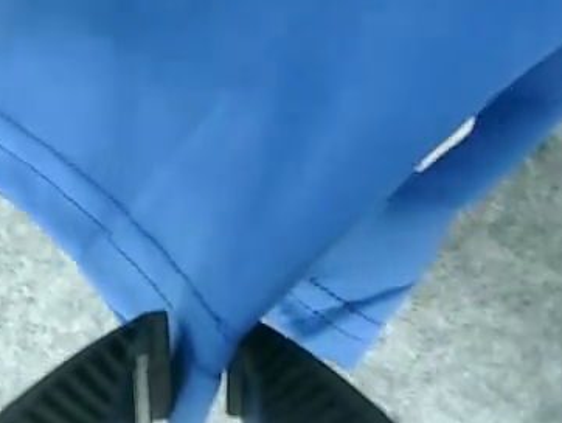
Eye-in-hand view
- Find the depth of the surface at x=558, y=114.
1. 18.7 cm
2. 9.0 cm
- 1
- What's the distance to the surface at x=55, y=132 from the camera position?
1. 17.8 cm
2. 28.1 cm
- 1
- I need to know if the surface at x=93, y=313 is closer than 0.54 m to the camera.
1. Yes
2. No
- 1
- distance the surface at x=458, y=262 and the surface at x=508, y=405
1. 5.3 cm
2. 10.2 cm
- 1
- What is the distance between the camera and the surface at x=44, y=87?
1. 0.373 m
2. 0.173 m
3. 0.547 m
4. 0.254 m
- 2
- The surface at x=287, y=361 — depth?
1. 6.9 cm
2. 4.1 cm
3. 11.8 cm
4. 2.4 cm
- 3
